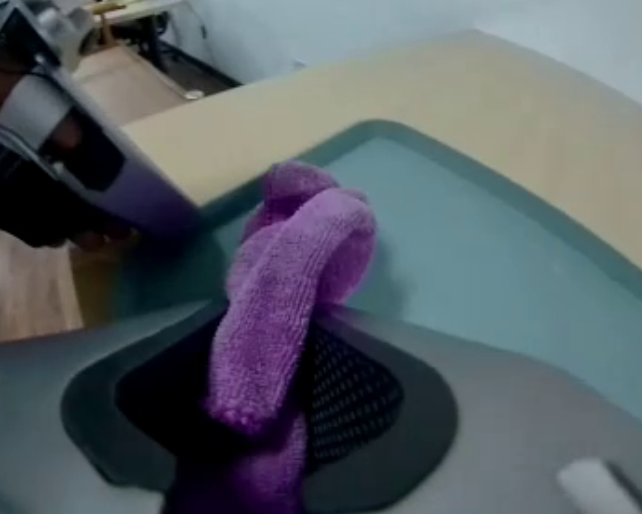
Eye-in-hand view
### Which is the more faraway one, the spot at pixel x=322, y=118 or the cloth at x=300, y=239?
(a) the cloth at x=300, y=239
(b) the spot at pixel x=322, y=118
b

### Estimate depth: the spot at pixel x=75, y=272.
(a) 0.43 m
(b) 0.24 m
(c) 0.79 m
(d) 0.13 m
d

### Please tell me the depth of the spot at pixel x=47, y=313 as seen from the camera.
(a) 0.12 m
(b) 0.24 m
a

